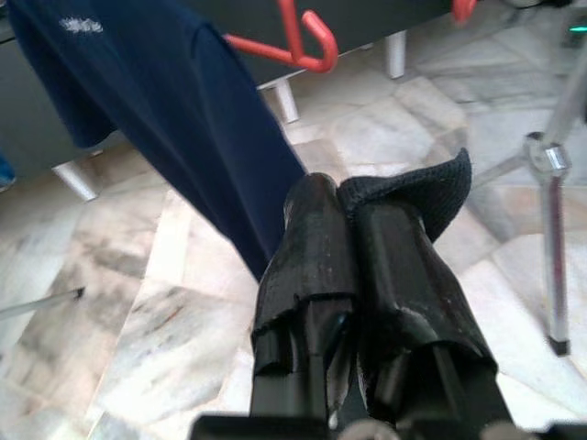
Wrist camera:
larger camera distance pixel (336, 124) or pixel (61, 416)	pixel (336, 124)
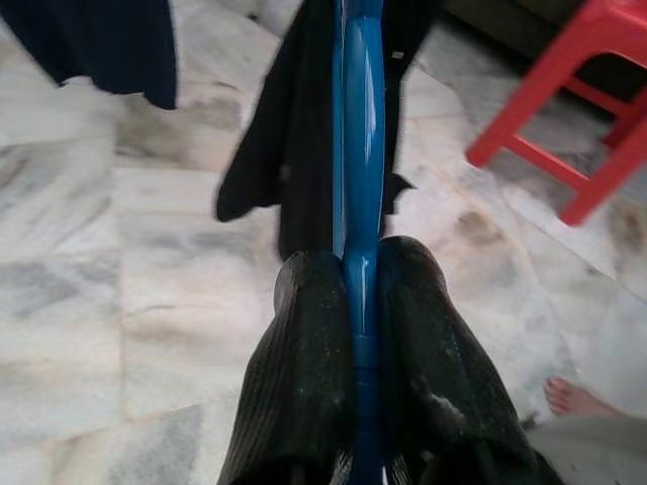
larger camera distance pixel (498, 174) or pixel (361, 383)	pixel (498, 174)
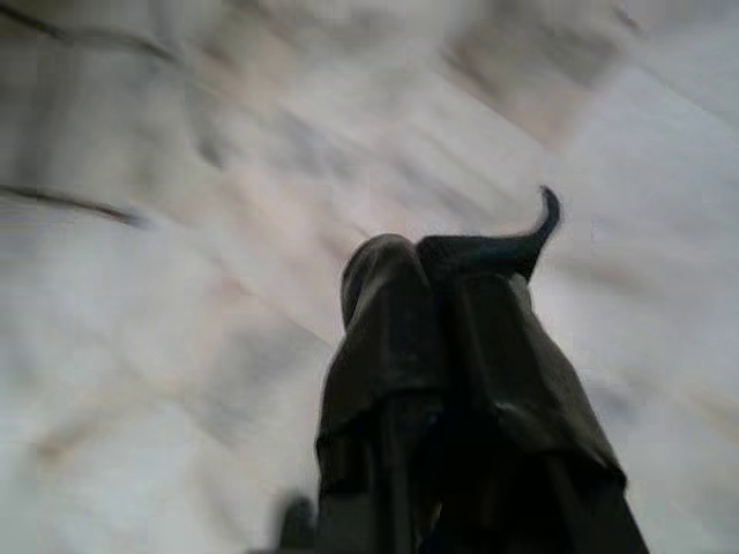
larger camera distance pixel (686, 274) or pixel (326, 32)	pixel (326, 32)
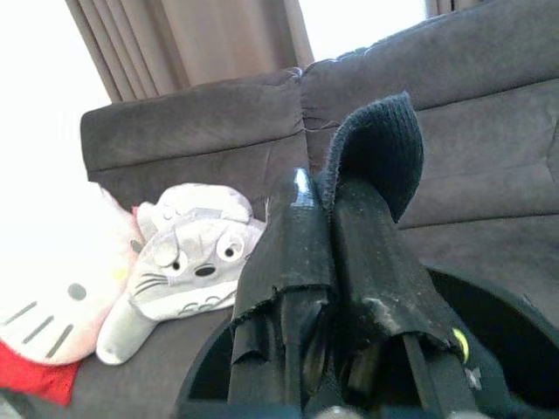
larger camera distance pixel (101, 80) or pixel (522, 224)	pixel (101, 80)
